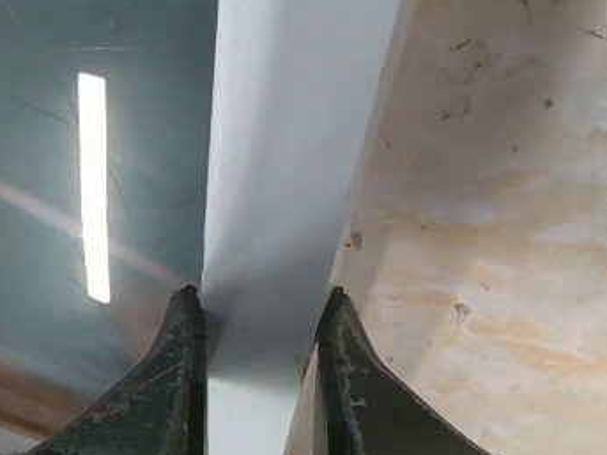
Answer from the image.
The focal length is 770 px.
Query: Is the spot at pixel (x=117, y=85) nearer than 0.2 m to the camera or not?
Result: Yes
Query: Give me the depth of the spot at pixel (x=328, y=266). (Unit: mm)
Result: 128 mm
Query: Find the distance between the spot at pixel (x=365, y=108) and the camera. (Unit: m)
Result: 0.109 m
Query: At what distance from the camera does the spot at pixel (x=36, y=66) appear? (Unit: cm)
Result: 15.8 cm
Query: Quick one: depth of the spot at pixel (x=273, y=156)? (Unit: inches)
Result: 4.6 in
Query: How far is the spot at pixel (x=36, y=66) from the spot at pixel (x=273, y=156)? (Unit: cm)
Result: 6.9 cm
